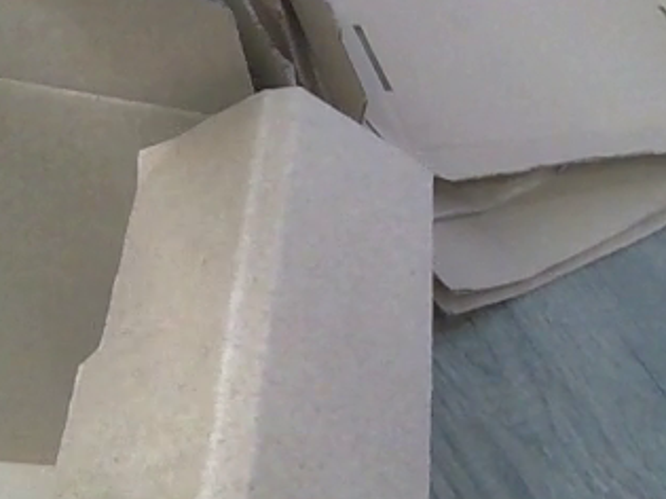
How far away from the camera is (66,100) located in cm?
13.6

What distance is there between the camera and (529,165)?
0.400 m

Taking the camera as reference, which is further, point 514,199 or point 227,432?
point 514,199

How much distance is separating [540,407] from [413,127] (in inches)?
5.64

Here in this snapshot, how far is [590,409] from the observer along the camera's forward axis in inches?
14.79

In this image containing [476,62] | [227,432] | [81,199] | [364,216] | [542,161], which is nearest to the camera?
[227,432]

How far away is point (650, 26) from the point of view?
510 millimetres

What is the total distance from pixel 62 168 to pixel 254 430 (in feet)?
0.248

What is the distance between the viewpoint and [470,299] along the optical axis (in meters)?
0.370

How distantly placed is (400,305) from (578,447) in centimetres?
26.6

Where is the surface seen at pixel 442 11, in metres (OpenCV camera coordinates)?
(0.059, -0.130, 0.471)

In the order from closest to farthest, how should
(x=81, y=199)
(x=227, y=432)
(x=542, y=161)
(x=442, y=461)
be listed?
(x=227, y=432) < (x=81, y=199) < (x=442, y=461) < (x=542, y=161)

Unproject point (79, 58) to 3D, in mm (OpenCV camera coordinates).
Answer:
(-41, -31, 130)

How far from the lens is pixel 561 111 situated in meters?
0.446

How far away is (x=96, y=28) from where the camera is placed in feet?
0.413

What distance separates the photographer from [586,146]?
1.372 ft

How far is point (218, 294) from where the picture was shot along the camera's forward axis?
10.9 centimetres

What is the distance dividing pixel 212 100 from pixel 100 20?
2.3 cm

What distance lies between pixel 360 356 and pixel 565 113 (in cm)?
35.9

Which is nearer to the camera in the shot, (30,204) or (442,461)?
(30,204)

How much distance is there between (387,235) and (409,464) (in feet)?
0.114

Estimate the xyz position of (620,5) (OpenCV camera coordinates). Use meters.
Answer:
(0.165, -0.142, 0.514)
